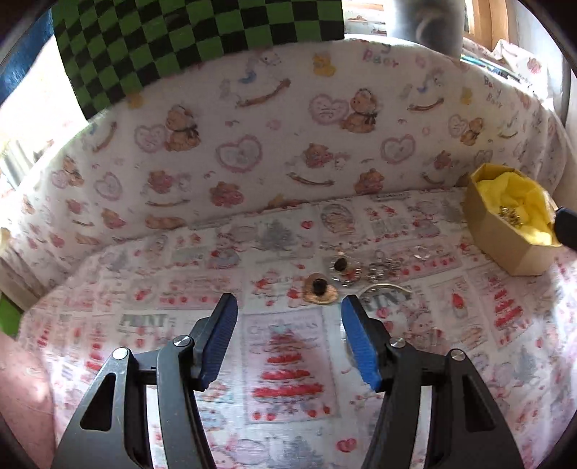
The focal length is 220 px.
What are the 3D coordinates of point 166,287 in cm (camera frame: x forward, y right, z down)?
(15.8, -9.8, 3.8)

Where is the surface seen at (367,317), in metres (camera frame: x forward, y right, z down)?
(0.091, 0.036, 0.035)

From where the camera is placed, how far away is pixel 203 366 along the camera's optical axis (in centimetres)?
6.5

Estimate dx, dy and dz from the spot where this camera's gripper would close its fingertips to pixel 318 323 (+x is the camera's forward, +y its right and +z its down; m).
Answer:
(0.001, 0.020, 0.017)

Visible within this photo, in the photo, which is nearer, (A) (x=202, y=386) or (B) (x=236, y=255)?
(A) (x=202, y=386)

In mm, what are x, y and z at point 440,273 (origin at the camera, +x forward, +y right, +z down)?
(136, 115, 25)

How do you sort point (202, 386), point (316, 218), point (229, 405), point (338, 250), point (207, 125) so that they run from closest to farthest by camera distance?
1. point (202, 386)
2. point (229, 405)
3. point (207, 125)
4. point (338, 250)
5. point (316, 218)

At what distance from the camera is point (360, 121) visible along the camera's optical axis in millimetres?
141

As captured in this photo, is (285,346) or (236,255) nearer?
(285,346)

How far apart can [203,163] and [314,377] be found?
0.550ft

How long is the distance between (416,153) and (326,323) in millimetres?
163

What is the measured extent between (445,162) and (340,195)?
0.118 metres

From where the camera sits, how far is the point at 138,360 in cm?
6.3

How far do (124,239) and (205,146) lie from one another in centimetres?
15.3

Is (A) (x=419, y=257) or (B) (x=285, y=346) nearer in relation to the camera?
(B) (x=285, y=346)

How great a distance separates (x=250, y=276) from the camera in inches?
6.25

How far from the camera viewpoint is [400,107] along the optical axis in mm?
131

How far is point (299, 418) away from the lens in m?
0.094

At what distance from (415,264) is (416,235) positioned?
0.031 m

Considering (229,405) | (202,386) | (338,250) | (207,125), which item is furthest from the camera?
(338,250)

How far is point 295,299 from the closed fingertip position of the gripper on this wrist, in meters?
0.015

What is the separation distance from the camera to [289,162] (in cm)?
16.8

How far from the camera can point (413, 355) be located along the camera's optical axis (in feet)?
0.208

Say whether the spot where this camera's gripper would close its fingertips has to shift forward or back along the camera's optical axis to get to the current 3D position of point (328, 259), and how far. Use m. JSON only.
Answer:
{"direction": "forward", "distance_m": 0.030}

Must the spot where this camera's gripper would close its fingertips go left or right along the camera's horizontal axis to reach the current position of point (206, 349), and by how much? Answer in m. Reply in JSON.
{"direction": "left", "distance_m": 0.029}

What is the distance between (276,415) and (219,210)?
0.169m

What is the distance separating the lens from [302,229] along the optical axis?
0.594 feet
